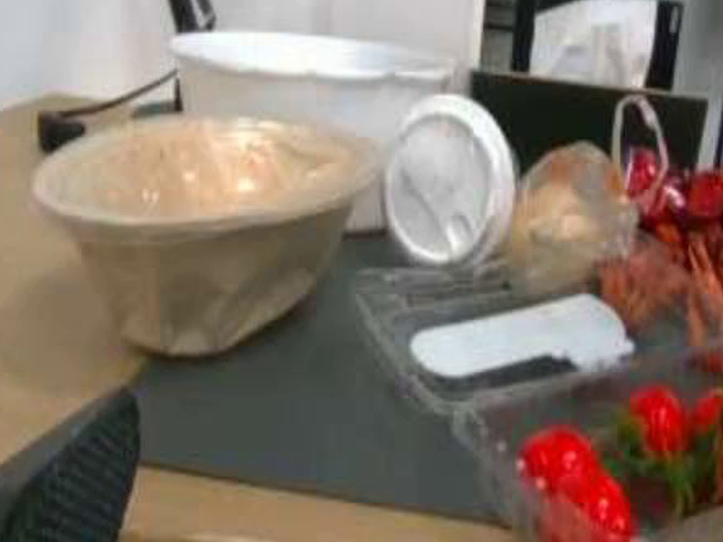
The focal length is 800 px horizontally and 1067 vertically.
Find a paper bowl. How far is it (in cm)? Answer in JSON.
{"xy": [199, 219], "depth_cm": 31.6}
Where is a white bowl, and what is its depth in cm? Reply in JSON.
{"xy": [306, 79], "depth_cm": 49.6}
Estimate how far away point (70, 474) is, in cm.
9.6
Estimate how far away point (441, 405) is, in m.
0.306
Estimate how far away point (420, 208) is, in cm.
48.0
